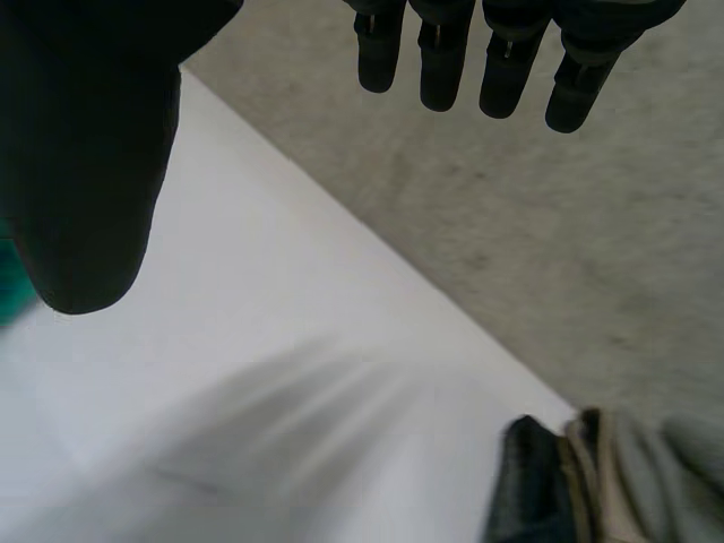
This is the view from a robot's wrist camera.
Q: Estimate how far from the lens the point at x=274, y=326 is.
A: Roughly 33.8 centimetres
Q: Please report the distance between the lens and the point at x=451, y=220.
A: Roughly 65.0 centimetres
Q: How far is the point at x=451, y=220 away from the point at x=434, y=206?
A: Roughly 3.3 centimetres
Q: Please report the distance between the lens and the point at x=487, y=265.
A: Roughly 63.4 centimetres
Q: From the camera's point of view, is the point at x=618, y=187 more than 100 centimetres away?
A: No
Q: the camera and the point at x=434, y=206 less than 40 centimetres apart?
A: No
